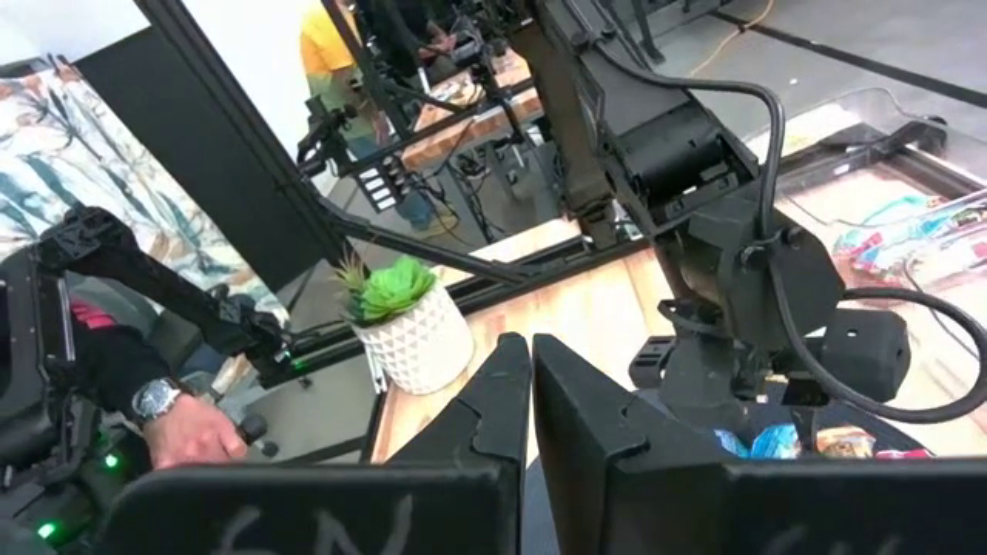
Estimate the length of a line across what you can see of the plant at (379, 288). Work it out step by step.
Real size ~ 12.1 cm
Edge pixels: (344, 295), (436, 279)
Apparent size = sqrt((436 - 344)**2 + (295 - 279)**2) = 93 px
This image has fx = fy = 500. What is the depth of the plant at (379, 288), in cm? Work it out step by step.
Distance from the camera = focal length * real size / apparent size = 500 * 12.1 / 93 = 65.1 cm
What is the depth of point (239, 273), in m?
3.18
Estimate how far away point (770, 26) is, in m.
3.44
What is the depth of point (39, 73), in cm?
240.3
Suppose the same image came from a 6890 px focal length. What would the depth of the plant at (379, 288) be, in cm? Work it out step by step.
Distance from the camera = focal length * real size / apparent size = 6890 * 12.1 / 93 = 896.4 cm
